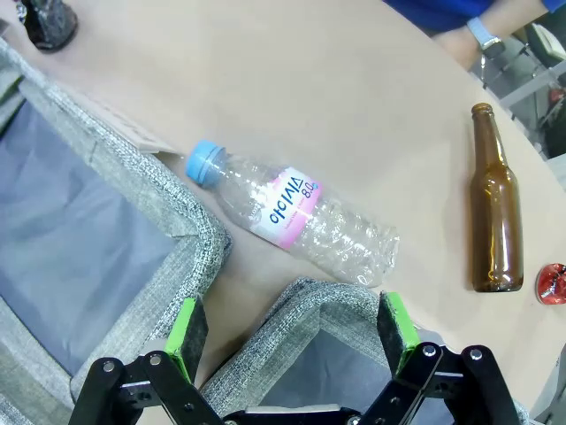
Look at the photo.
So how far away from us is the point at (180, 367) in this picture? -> 9.6 centimeters
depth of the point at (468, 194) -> 29.5 centimeters
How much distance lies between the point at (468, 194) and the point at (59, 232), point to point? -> 39.2 centimeters
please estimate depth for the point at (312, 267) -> 26.3 centimeters
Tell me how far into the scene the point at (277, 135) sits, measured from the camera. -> 27.2 centimeters
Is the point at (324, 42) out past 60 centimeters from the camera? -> Nope
